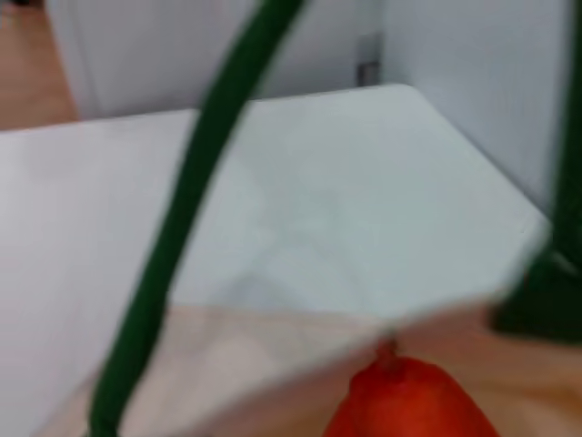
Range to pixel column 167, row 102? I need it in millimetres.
738 mm.
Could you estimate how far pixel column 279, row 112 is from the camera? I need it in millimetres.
707 mm.
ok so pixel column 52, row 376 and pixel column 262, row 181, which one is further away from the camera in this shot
Pixel column 262, row 181.
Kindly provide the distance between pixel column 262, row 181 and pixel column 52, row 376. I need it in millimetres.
280 mm.
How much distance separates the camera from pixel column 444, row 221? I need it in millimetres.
525 mm.
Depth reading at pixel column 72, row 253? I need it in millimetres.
493 mm.
